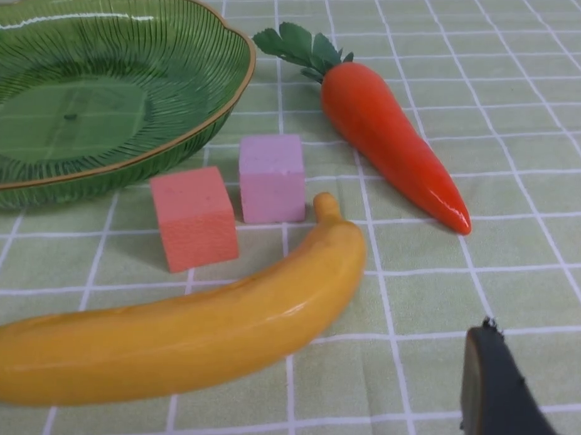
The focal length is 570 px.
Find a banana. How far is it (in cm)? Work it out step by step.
Pixel: (175, 345)
Endpoints: (0, 401), (365, 250)
Size in pixels = sqrt((365 - 0)^2 + (401 - 250)^2) = 395 px
Real size ≈ 16.6 cm
Distance from the camera = focal length * real size / size in pixels = 570 * 16.6 / 395 = 24.0 cm
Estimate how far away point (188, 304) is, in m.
0.24
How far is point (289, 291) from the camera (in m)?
0.24
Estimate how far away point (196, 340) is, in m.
0.23
